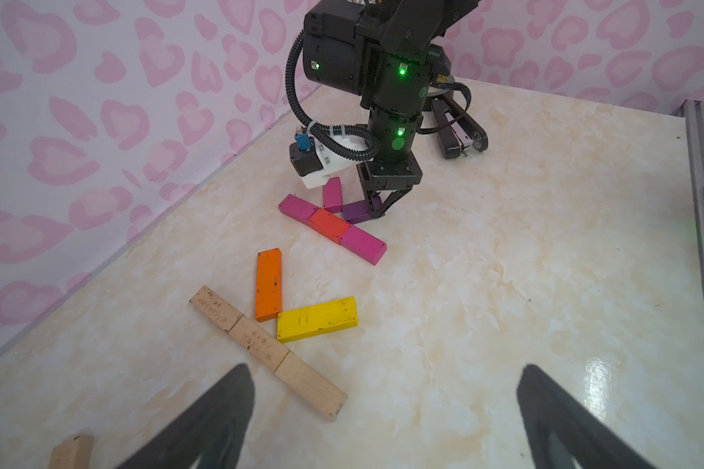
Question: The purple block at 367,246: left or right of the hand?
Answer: Left!

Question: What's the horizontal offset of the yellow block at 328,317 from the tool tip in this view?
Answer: From here, 2.6 inches to the left.

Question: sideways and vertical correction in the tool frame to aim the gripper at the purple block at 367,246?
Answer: Move the gripper 0.9 inches to the left and 4.4 inches down.

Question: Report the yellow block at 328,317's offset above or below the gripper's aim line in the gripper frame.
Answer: Move 5.9 inches down.

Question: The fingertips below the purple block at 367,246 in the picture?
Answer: Yes.

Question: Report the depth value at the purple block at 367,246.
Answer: 14.7 inches or so.

